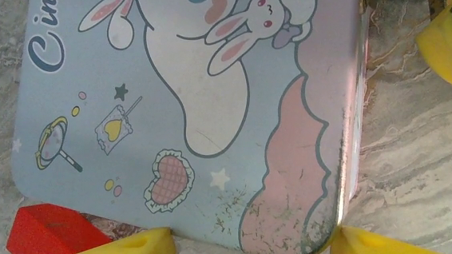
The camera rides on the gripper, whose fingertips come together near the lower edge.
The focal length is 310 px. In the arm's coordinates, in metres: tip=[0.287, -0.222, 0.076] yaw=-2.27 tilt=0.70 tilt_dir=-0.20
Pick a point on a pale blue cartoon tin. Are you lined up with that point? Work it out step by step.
Pale blue cartoon tin: at (188, 96)
Spot straight below the gripper: (248, 243)
Error right in the picture: about -0.016 m
Error up in the picture: about 0.044 m
Picture right, in the arm's axes = (cos(yaw), sin(yaw)) = (cos(-2.27), sin(-2.27)) = (-0.644, -0.765)
Picture up, in the arm's axes = (-sin(yaw), cos(yaw)) = (0.765, -0.644)
Move = error right * picture right + error up * picture up = -0.016 * (-0.644, -0.765) + 0.044 * (0.765, -0.644) = (0.044, -0.016) m
Goal = tip + move = (0.287, -0.222) + (0.044, -0.016) = (0.331, -0.238) m
Distance to move = sqrt(0.044^2 + (-0.016)^2) = 0.047 m
Lined up (within 0.02 m)? 0.047 >= 0.02, so no
